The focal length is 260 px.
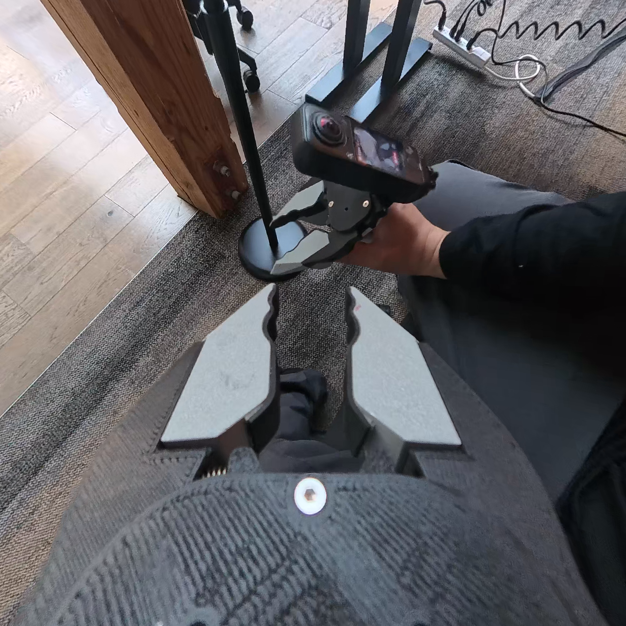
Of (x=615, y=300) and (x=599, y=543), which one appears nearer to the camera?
(x=599, y=543)

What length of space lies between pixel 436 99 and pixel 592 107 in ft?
2.030

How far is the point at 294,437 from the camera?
44.2 cm

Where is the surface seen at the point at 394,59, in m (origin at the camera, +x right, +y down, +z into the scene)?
(0.302, -0.945, 0.980)

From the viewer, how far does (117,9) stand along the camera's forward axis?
436 mm

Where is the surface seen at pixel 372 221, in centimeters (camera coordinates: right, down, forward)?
(5.4, -8.2, 23.6)

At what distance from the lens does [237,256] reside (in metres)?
0.891

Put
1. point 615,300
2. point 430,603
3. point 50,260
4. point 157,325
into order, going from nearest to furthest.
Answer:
point 430,603 < point 615,300 < point 157,325 < point 50,260

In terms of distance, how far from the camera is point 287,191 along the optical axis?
3.147ft

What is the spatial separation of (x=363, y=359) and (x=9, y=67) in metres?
2.042

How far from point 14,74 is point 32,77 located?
89 millimetres

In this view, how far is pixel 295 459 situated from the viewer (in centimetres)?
27.0

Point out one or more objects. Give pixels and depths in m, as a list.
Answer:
- thin black pole stand (260, 252): 0.865 m
- black sleeve (528, 257): 0.219 m

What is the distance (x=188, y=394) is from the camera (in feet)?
0.244

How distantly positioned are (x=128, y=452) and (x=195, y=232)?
3.215 ft

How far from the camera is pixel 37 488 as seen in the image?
2.334 ft

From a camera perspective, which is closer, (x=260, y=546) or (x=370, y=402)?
(x=260, y=546)

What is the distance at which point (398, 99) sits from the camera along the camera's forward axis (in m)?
1.076
